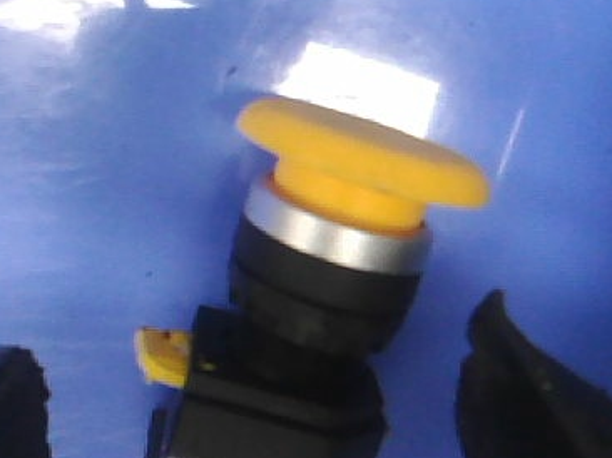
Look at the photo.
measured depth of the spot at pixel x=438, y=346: 6 inches.
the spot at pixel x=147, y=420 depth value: 6 inches.
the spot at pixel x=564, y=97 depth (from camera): 6 inches.
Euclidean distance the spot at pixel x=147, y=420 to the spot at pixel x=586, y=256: 3 inches.
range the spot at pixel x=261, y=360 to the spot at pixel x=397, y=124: 2 inches.
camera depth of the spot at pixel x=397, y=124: 6 inches.
